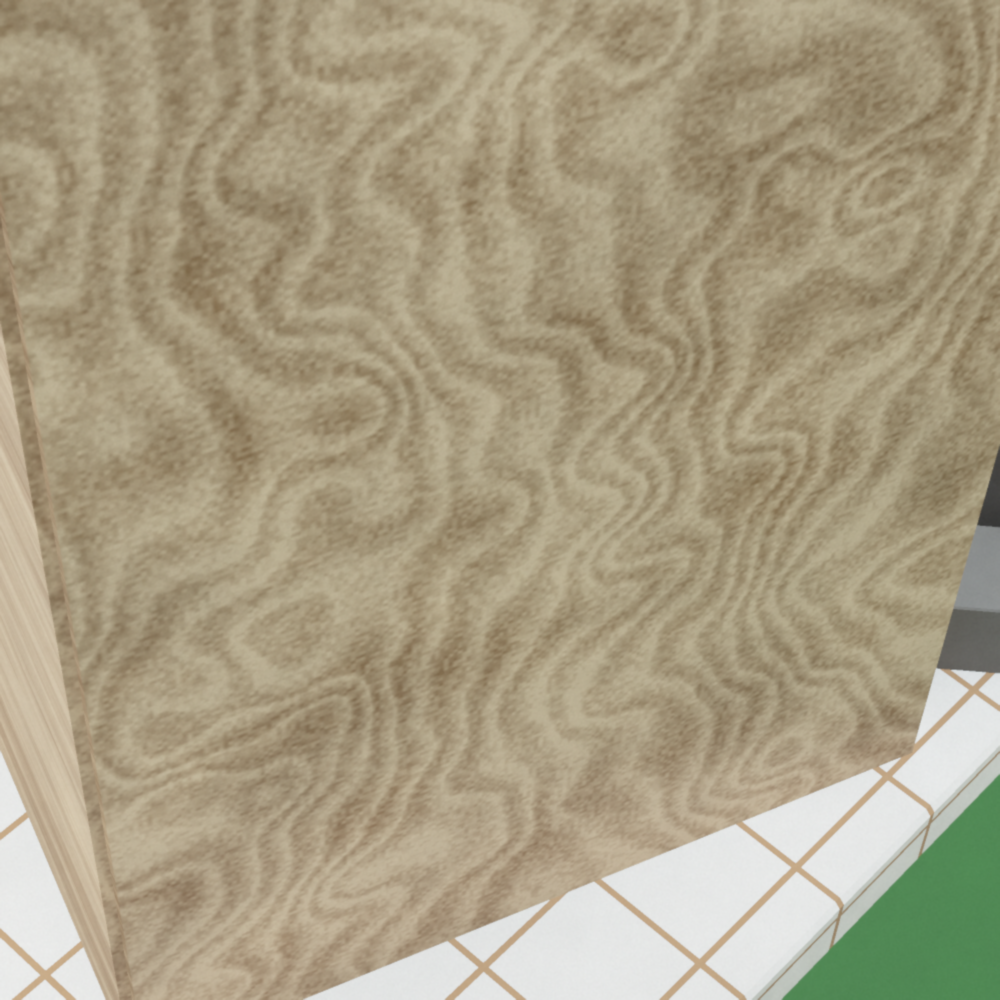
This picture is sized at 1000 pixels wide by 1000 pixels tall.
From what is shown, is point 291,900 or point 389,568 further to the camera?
point 291,900

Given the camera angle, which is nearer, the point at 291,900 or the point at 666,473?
the point at 666,473

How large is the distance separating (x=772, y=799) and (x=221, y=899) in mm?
193

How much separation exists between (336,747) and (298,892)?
67 mm

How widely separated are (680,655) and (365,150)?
247 millimetres

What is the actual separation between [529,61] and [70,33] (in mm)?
100

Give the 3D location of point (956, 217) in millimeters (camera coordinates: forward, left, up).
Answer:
(628, -109, 68)

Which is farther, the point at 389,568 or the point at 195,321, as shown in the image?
the point at 389,568

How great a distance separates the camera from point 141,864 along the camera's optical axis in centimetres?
68.1

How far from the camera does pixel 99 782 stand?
2.113 feet

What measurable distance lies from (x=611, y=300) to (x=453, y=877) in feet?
0.769

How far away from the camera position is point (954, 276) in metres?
0.646

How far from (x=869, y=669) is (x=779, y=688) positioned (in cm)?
3.3

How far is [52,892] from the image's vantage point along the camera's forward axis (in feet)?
2.618

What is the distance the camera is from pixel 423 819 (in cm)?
73.0

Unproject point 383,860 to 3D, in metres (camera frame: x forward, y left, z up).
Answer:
(0.737, 0.033, -0.101)

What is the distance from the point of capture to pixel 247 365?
55.2 cm

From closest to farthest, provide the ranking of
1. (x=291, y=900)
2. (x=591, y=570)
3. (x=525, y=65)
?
(x=525, y=65) → (x=591, y=570) → (x=291, y=900)

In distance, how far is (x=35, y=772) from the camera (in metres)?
0.746

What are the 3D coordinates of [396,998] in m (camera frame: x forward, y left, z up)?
(0.779, 0.031, -0.148)

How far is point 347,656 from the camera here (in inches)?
25.65

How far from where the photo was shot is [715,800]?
0.802 metres

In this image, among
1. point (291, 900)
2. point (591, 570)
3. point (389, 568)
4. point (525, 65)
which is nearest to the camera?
point (525, 65)
